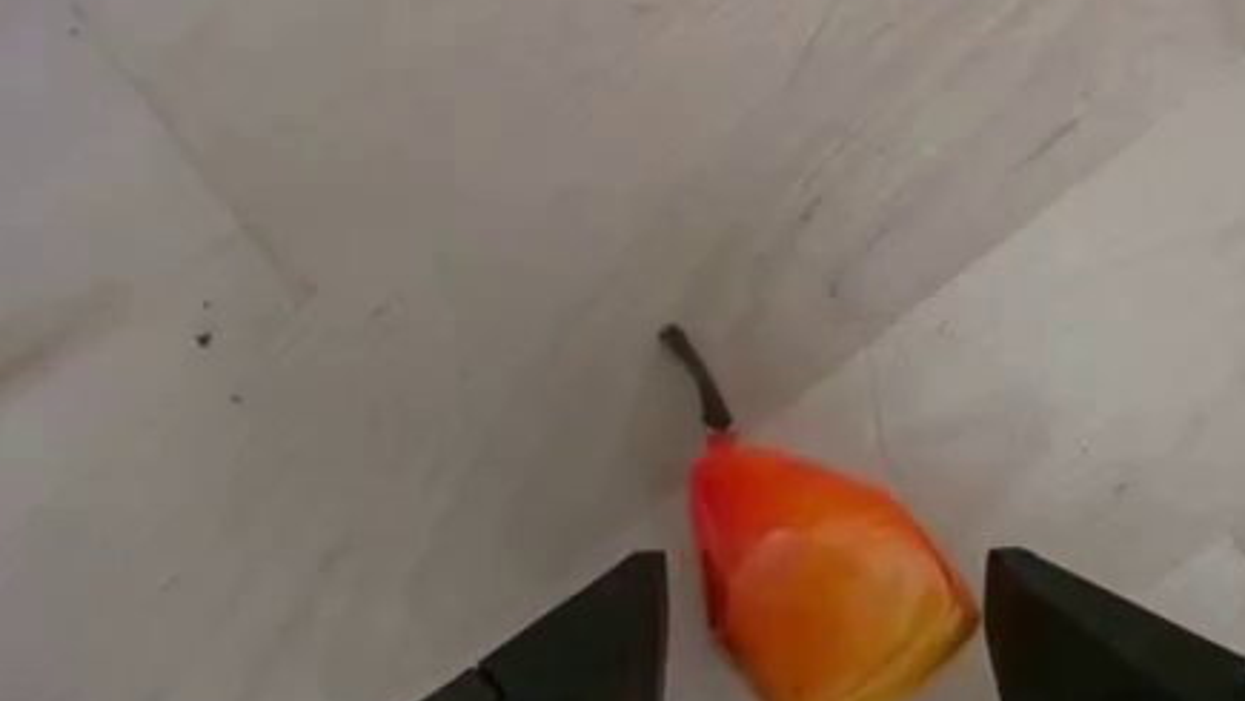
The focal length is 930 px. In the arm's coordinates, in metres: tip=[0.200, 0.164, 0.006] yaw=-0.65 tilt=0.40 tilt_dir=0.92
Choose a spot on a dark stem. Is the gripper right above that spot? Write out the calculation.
Dark stem: pixel (702, 384)
Going straight down, the gripper lands at: (823, 584)
Error right in the image ≈ -0.015 m
Error up in the image ≈ 0.025 m
Image right, in the arm's axes = (cos(yaw), sin(yaw)) = (cos(-0.65), sin(-0.65)) = (0.796, -0.605)
Image up, in the arm's axes = (-sin(yaw), cos(yaw)) = (0.605, 0.796)
Move = error right × image right + error up × image up = -0.015 × (0.796, -0.605) + 0.025 × (0.605, 0.796) = (0.003, 0.029) m
Goal = tip + move = (0.200, 0.164) + (0.003, 0.029) = (0.203, 0.193) m
Length of the move = √(0.003² + 0.029²) = 0.029 m
Lined up (within 0.02 m)? 0.029 ≥ 0.02, so no
